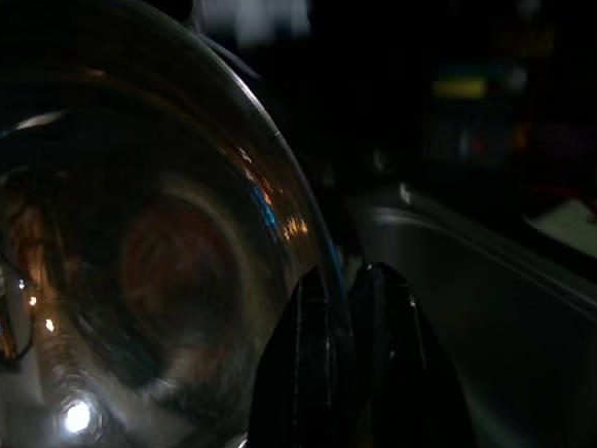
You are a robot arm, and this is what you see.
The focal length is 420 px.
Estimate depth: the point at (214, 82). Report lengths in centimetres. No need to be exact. 8 centimetres.
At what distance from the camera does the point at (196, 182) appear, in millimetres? 125 millimetres.
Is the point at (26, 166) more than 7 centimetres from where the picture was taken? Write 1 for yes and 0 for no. 1
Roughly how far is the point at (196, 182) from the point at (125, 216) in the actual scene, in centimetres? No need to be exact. 3 centimetres.
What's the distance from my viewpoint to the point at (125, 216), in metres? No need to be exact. 0.14 metres.
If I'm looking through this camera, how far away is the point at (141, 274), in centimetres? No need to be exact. 14 centimetres.
